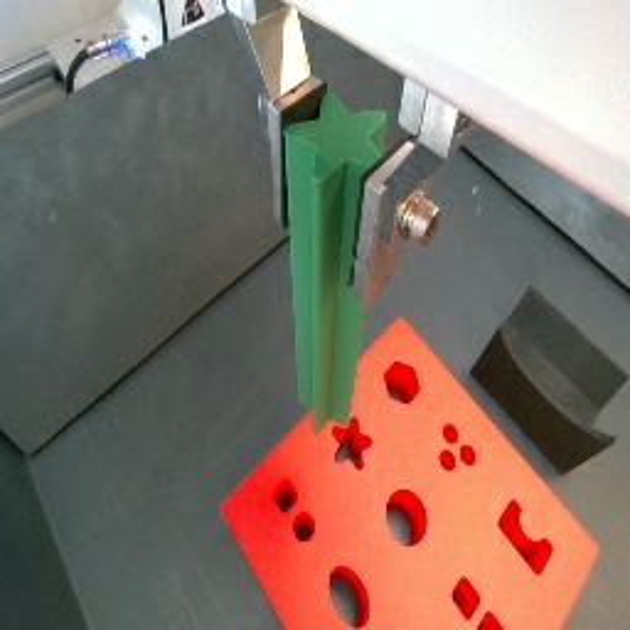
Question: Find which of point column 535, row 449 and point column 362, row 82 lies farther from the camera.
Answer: point column 362, row 82

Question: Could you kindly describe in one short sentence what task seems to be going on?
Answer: A green star-shaped peg seems to be being lined up for insertion into a matching hole in a red board.

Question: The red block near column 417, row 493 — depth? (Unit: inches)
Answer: 13.1 inches

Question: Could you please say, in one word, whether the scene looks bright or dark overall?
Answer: Bright

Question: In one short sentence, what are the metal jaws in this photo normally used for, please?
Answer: They are normally used for gripping and holding objects.

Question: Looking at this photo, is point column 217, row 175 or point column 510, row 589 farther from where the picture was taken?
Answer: point column 217, row 175

